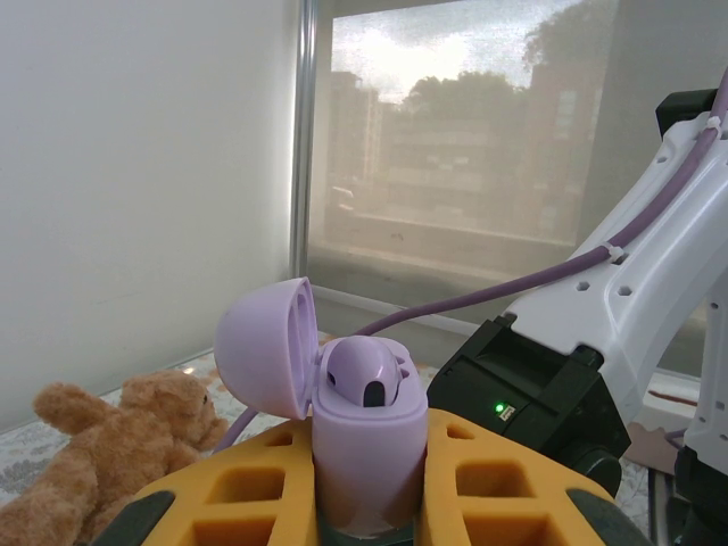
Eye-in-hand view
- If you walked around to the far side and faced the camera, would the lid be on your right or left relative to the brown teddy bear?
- left
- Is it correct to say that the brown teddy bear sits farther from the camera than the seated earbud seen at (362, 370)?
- yes
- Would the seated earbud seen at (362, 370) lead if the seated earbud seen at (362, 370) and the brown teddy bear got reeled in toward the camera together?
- yes
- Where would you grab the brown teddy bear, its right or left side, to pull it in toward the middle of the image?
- right
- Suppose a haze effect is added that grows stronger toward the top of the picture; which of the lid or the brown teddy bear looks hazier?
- the lid
